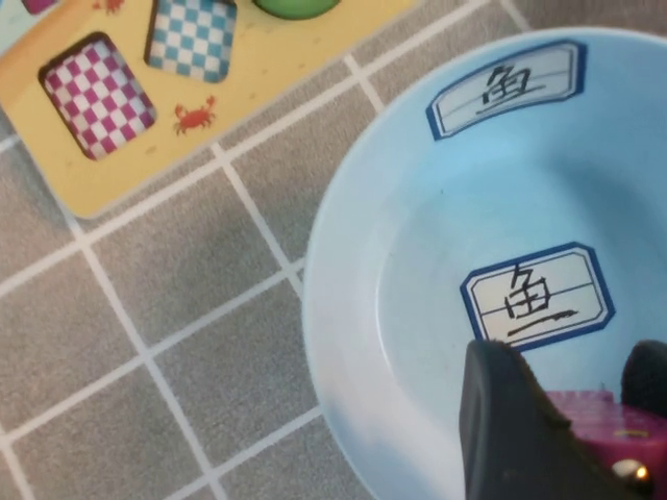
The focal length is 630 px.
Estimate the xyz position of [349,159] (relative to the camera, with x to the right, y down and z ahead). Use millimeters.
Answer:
(3, -21, 137)

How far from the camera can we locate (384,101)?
0.614 feet

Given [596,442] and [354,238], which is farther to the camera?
[354,238]

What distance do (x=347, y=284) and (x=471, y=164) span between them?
5.2cm

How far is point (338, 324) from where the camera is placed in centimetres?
14.6

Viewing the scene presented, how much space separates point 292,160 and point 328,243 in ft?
0.174

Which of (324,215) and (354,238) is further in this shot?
(354,238)

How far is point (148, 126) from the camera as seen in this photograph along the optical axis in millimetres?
188

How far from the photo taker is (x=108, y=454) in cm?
18.0

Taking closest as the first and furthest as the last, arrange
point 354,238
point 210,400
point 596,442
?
point 596,442 < point 354,238 < point 210,400

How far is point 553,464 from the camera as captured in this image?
7.1 centimetres

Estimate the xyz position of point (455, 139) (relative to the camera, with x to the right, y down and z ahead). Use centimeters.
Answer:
(3.2, -3.1, 16.8)

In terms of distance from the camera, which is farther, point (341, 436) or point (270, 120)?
point (270, 120)

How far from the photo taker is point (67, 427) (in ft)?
0.596

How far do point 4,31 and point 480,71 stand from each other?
0.144 meters

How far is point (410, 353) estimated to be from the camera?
0.175 metres

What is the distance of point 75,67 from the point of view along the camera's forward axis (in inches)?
7.51

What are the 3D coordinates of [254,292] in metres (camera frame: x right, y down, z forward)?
(-0.023, 0.010, 0.183)

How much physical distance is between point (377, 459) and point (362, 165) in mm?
65

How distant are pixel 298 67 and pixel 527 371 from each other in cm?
12.1

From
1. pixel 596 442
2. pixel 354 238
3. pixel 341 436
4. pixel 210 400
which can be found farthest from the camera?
pixel 210 400

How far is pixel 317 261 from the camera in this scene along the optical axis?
138 mm

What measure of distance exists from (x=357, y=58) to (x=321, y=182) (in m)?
0.039
